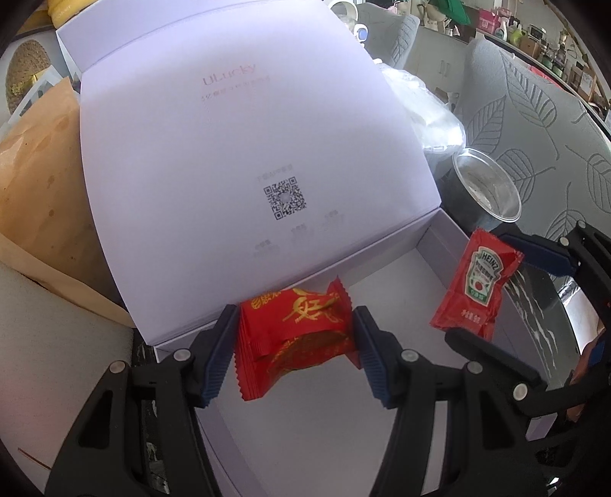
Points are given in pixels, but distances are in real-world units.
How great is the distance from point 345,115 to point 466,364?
14.8cm

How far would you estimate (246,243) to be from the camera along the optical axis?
122mm

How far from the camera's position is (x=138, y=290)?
0.11 metres

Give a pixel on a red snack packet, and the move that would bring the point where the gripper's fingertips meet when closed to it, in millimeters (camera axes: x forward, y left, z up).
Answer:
[294, 333], offset (-41, 1, 0)

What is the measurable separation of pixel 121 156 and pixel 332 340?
0.15 m

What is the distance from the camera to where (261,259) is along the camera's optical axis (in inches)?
4.88

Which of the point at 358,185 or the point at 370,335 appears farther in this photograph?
the point at 358,185

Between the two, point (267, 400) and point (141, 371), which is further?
point (267, 400)

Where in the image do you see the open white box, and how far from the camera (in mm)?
(432, 249), 176 mm

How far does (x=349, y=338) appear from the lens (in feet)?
0.33

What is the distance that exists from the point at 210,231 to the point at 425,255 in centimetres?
17.5

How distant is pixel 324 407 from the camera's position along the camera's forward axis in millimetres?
137

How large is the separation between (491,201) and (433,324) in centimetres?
22.2

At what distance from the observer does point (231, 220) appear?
0.12 meters

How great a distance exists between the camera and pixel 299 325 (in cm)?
9.2

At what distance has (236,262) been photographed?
0.12m

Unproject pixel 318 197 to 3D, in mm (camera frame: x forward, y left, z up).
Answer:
(129, -12, 27)

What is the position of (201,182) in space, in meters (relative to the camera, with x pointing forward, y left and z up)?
(0.115, 0.051, 0.034)

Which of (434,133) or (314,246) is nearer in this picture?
(314,246)
